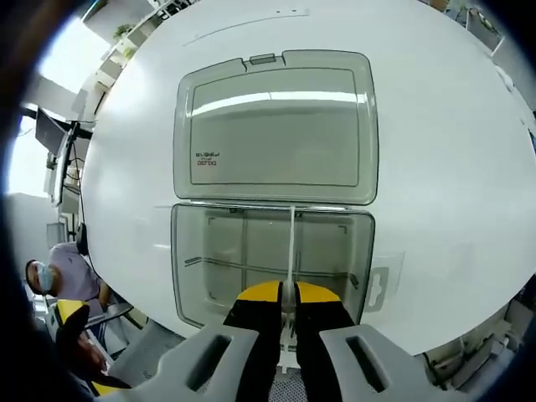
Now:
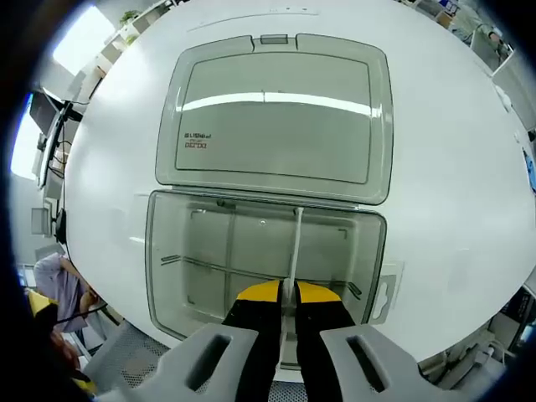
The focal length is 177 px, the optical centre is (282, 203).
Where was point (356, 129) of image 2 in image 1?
[345, 136]
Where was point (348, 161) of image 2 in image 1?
[339, 166]
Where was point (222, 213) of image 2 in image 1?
[235, 218]
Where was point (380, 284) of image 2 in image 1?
[373, 276]
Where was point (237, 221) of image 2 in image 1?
[249, 224]
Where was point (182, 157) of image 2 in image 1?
[195, 174]
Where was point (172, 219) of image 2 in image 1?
[193, 226]
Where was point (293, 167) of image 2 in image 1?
[291, 176]
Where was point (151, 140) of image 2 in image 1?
[165, 155]
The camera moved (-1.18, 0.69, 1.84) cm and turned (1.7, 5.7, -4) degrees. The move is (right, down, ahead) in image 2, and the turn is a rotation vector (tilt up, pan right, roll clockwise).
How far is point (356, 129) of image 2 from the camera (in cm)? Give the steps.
Same point in image 1: (345, 136)
Lens distortion: too large to triangulate
Estimated depth ≈ 10.0 cm
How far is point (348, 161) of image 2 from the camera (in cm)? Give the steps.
Same point in image 1: (339, 166)
Lens distortion: too large to triangulate
Estimated depth ≈ 10.4 cm
